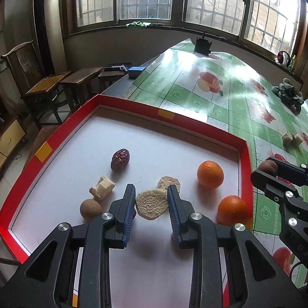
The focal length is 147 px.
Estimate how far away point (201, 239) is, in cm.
6.1
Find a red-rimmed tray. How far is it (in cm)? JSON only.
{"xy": [129, 104], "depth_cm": 22.7}
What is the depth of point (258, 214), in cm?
14.9
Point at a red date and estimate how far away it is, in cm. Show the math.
Pixel: (120, 159)
Edge pixels: (114, 171), (125, 149)
Size in the image = √((125 - 114)² + (171 - 149)²) = 25 px
True size ≈ 3.0 cm
Distance from the camera = focal length × true size / size in the image = 147 × 3.0 / 25 = 17.6 cm
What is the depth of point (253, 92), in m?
0.369
